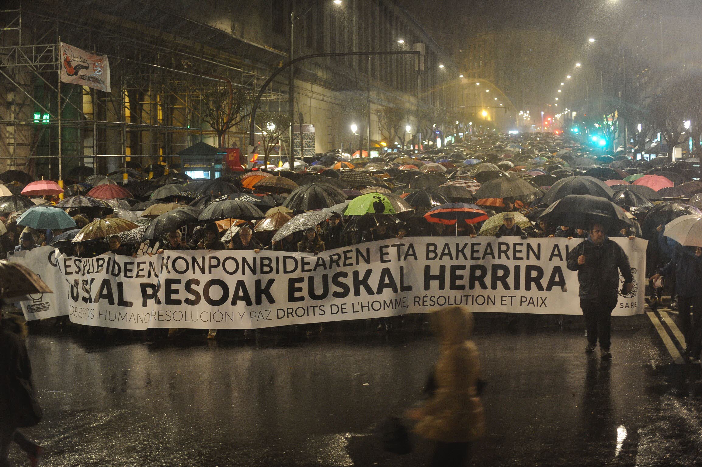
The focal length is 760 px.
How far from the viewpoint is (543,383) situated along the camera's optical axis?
7703 millimetres

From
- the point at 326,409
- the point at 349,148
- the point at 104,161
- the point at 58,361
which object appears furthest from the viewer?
the point at 349,148

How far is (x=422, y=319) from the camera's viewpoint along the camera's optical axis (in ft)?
36.6

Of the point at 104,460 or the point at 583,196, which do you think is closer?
the point at 104,460

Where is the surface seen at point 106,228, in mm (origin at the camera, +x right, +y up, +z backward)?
(-3443, 77, -10727)

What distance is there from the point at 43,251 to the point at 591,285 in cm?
757

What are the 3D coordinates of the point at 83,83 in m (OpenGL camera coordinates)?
(-8.80, 4.92, -25.05)

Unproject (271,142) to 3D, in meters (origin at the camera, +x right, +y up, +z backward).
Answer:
(-4.29, 4.92, -41.06)

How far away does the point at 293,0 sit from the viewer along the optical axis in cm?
3981

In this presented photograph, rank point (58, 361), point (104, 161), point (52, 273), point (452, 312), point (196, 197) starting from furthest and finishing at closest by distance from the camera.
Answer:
point (104, 161), point (196, 197), point (52, 273), point (58, 361), point (452, 312)

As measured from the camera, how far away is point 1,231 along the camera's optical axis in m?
13.2

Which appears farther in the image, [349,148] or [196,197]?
[349,148]

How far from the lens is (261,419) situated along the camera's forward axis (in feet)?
21.9

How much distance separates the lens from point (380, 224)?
11414 mm

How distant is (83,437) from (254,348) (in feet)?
11.1

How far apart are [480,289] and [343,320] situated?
1.95 m

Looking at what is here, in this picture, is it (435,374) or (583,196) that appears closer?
(435,374)

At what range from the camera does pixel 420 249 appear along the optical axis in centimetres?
1055

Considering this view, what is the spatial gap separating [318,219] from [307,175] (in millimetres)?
10876

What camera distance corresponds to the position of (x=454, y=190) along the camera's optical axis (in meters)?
15.6

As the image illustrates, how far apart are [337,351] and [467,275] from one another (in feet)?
7.64

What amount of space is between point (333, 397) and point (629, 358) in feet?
11.7

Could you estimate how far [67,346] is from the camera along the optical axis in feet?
32.1
